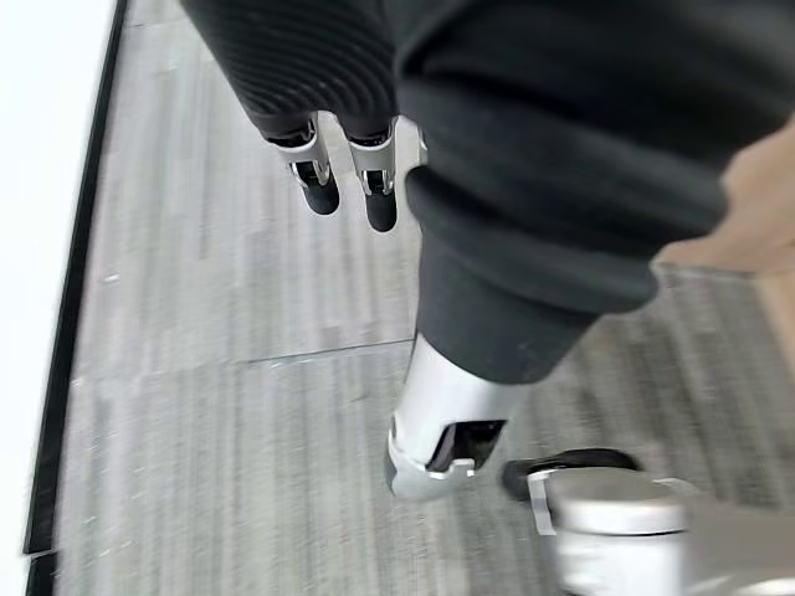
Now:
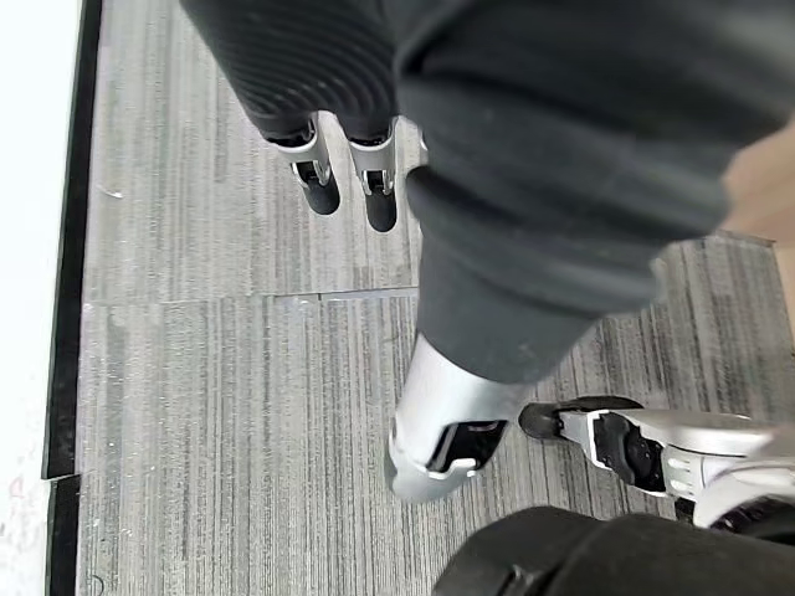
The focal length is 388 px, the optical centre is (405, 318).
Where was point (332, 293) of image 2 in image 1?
[303, 355]
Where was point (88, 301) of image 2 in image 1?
[78, 376]
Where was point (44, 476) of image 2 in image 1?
[23, 553]
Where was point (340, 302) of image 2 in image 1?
[311, 363]
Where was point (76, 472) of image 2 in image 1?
[54, 550]
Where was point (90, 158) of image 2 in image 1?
[91, 246]
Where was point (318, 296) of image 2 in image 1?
[290, 358]
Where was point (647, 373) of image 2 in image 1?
[636, 421]
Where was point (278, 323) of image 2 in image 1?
[252, 388]
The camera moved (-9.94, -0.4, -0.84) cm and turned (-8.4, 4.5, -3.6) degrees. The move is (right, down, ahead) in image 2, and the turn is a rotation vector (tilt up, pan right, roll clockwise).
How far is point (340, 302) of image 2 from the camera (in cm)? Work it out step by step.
Same point in image 1: (311, 363)
Lens distortion: small
Corrected for the turn = (311, 363) rotated by (8.4, -4.5, 3.6) degrees = (278, 299)
Disparity in x = 278 - 340 = -62 px
Pixels from centre = 278 - 405 = -127 px
Depth = (focal length * move right - pixels from centre * move ahead) / disparity = (388 * (-9.94) - (-127) * (-0.84)) / (-62) = (-3856.72 - 106.68) / (-62) = -3963.4 / (-62) = 63.9 cm
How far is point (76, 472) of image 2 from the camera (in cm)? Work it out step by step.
Same point in image 1: (54, 550)
Lens distortion: small
Corrected for the turn = (54, 550) rotated by (8.4, -4.5, 3.6) degrees = (10, 470)
Disparity in x = 10 - 76 = -66 px
Pixels from centre = 10 - 405 = -395 px
Depth = (focal length * move right - pixels from centre * move ahead) / disparity = (388 * (-9.94) - (-395) * (-0.84)) / (-66) = (-3856.72 - 331.8) / (-66) = -4188.52 / (-66) = 63.5 cm
